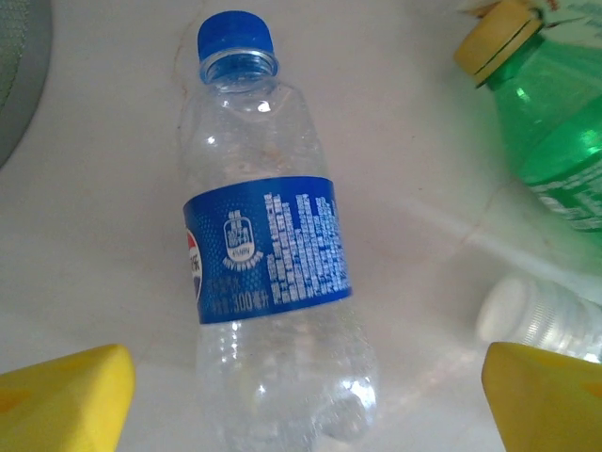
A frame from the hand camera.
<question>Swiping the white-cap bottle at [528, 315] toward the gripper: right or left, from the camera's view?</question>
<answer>Left</answer>
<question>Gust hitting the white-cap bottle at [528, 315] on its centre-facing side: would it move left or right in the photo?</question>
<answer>Right</answer>
